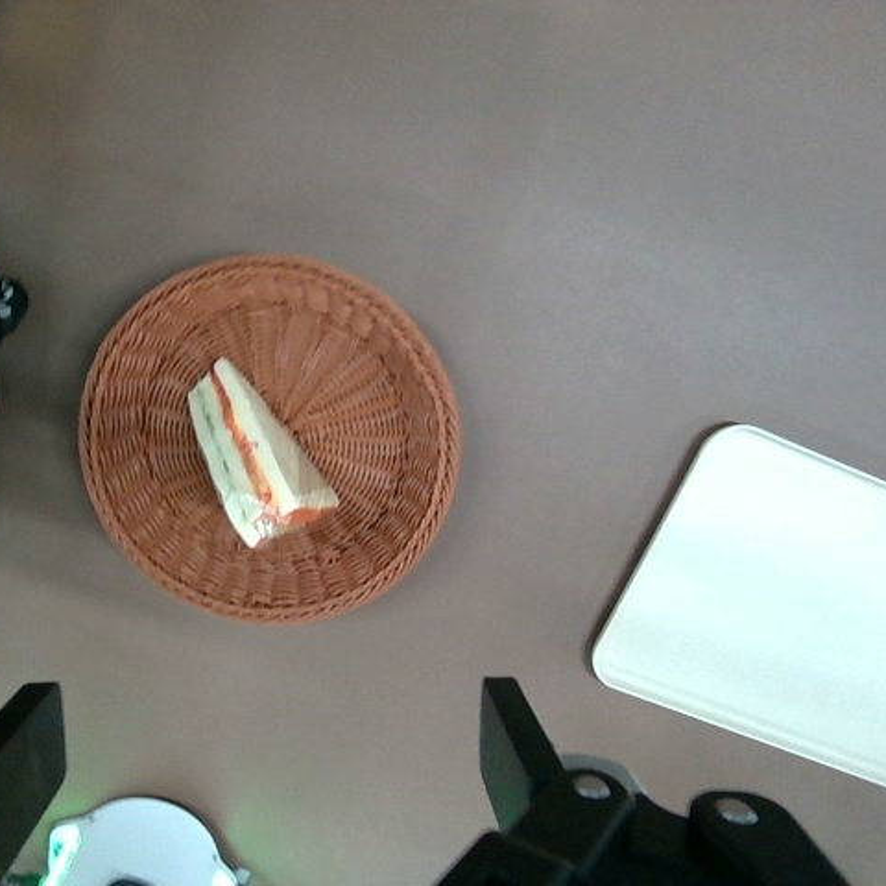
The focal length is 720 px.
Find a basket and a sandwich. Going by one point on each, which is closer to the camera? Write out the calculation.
Basket: at (360, 390), depth ≈ 57.7 cm
Sandwich: at (253, 453), depth ≈ 50.7 cm
Depths: 50.7 < 57.7
Closer to the camera: sandwich
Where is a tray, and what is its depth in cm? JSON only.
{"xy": [783, 610], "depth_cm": 64.1}
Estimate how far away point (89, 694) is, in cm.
67.2
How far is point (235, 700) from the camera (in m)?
0.673
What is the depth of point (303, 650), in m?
0.659
